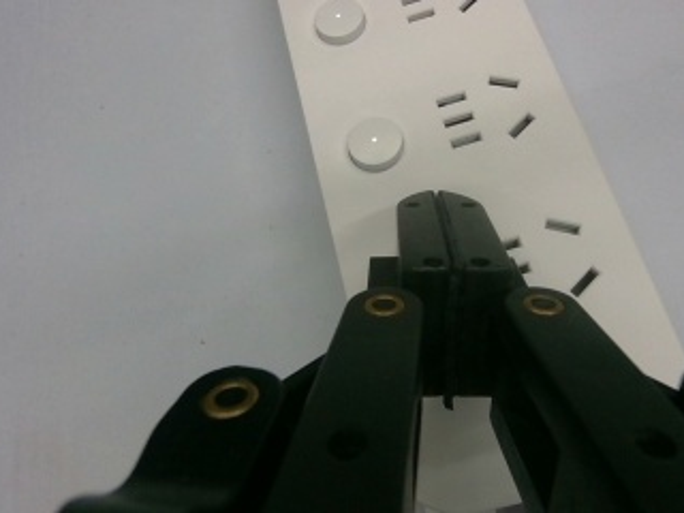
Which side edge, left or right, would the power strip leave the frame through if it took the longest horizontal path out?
left
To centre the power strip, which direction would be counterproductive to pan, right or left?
left
